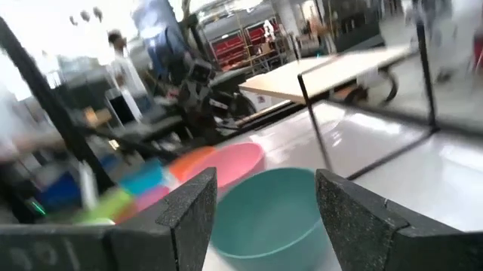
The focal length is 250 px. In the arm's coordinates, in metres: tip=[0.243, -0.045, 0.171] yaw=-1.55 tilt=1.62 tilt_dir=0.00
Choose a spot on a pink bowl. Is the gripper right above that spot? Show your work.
Pink bowl: pixel (237, 160)
Going straight down, the gripper lands: below the image
Offset right in the image ≈ -0.082 m
Offset up in the image ≈ 0.354 m
Image right, in the arm's axes = (cos(yaw), sin(yaw)) = (cos(-1.55), sin(-1.55)) = (0.021, -1.000)
Image up, in the arm's axes = (-sin(yaw), cos(yaw)) = (1.000, 0.021)
Move = offset right * image right + offset up * image up = -0.082 * (0.021, -1.000) + 0.354 * (1.000, 0.021) = (0.352, 0.089) m
New position = tip + move = (0.243, -0.045) + (0.352, 0.089) = (0.595, 0.044) m
Distance to move = sqrt(0.352^2 + 0.089^2) = 0.363 m
Lined up (within 0.02 m)? 0.363 >= 0.02, so no
